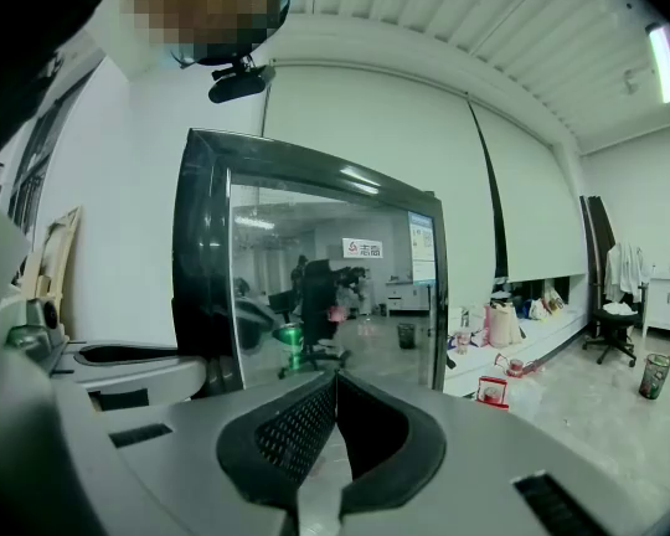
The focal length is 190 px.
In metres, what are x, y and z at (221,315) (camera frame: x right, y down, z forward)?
(-0.092, 0.037, 0.136)

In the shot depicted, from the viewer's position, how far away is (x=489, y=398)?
1.493 feet

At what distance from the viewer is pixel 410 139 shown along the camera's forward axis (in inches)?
44.36

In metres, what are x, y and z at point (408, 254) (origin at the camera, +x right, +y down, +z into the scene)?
(0.115, -0.021, 0.280)

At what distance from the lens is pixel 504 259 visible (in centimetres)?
120.0

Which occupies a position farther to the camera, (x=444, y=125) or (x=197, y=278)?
(x=444, y=125)

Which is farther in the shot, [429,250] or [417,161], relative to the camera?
[417,161]

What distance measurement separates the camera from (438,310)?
0.983 ft

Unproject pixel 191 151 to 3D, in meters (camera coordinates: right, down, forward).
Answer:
(-0.123, -0.102, 0.126)

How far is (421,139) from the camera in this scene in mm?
1141

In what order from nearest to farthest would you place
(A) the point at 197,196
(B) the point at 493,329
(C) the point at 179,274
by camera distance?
(C) the point at 179,274
(A) the point at 197,196
(B) the point at 493,329

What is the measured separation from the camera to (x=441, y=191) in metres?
1.139

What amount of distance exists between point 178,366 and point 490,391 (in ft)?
2.751

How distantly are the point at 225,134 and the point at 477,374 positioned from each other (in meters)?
1.377

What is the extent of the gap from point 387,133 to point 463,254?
97.4 cm

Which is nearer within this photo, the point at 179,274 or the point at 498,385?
the point at 179,274

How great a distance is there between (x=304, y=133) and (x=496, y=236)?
157.2cm

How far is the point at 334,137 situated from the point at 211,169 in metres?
1.174

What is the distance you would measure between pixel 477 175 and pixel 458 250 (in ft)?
2.237

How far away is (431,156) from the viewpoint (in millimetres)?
1144

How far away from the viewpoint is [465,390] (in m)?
0.759

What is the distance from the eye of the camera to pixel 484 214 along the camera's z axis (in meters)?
1.190

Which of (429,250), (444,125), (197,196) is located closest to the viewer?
(197,196)
